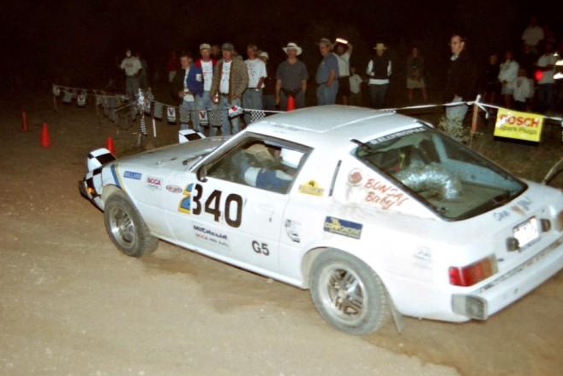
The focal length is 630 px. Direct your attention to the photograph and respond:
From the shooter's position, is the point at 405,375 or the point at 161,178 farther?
the point at 161,178

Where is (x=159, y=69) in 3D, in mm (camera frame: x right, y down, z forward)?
(-4507, -4367, 23659)

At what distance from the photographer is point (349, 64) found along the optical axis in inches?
509

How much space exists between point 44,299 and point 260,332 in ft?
6.60

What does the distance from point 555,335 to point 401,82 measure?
1369 cm

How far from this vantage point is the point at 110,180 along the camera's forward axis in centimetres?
630

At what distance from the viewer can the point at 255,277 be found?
5.84 m

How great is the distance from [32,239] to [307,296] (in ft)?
10.8

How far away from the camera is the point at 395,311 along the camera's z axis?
4.46m

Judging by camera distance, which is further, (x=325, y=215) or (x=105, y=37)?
(x=105, y=37)

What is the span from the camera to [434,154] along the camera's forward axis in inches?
200

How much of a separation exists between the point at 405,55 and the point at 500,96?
811 cm

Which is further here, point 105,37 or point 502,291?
point 105,37

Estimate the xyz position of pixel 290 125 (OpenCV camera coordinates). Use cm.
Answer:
(8, -51, 516)

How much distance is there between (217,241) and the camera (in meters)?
5.39

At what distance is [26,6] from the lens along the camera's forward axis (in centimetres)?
3229

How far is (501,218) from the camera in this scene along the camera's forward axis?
4353 mm

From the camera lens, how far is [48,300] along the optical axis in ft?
18.1

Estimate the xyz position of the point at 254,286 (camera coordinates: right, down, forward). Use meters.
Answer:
(-0.25, 0.88, 5.67)

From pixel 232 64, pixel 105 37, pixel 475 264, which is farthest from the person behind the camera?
pixel 105 37

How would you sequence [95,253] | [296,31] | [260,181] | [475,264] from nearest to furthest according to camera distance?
[475,264]
[260,181]
[95,253]
[296,31]

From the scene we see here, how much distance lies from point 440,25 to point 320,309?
19194 mm

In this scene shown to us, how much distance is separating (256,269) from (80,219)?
3.21 meters
